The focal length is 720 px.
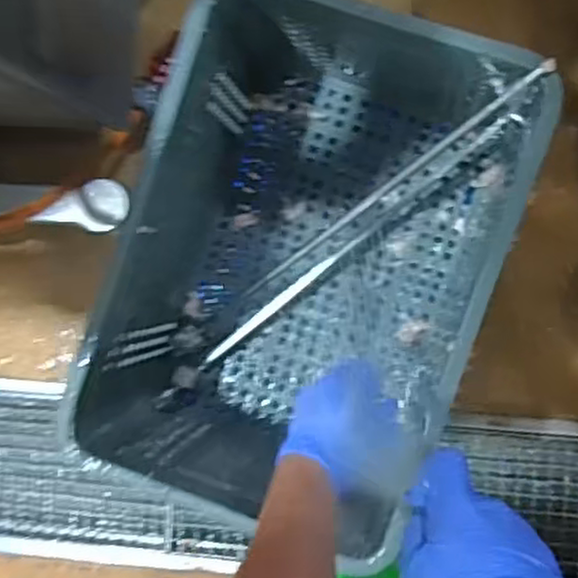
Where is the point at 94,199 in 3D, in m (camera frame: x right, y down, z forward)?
(-0.259, -0.120, 0.974)

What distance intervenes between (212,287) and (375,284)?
0.20 m

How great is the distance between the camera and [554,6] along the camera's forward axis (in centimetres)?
103.0

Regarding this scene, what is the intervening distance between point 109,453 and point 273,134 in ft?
1.35

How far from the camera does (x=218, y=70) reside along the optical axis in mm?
735

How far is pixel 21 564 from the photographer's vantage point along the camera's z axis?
46.93 inches

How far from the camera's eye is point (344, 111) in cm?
86.4

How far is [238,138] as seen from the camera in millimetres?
858

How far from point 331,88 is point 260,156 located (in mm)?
117

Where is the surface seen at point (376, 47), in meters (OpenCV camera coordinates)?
(0.100, -0.274, 0.812)

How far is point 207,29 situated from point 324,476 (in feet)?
1.36

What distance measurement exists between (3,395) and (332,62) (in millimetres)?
760

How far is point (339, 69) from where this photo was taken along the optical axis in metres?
0.85

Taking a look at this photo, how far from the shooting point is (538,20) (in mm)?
1031

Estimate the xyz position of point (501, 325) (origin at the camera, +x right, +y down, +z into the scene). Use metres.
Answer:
(0.320, 0.055, 1.067)

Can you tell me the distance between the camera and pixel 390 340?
2.804 feet

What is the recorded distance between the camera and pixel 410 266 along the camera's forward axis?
2.803ft

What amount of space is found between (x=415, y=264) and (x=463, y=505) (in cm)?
48.6
